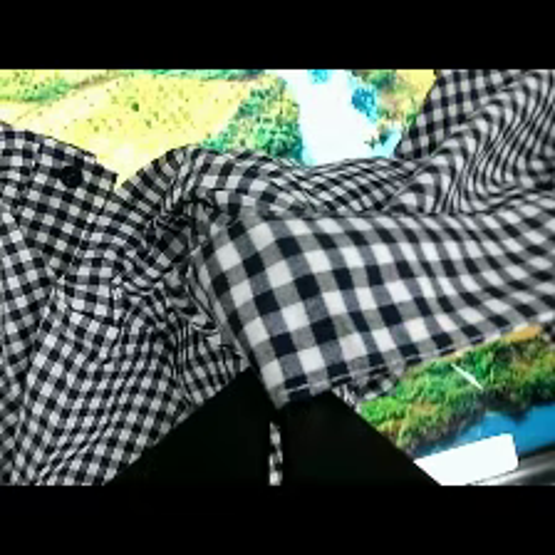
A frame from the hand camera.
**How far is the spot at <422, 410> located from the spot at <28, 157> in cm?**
27.5

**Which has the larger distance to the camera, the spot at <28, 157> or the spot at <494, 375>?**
spot at <494, 375>

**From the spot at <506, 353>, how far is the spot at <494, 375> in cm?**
1.6

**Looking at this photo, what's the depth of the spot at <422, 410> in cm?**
37.4

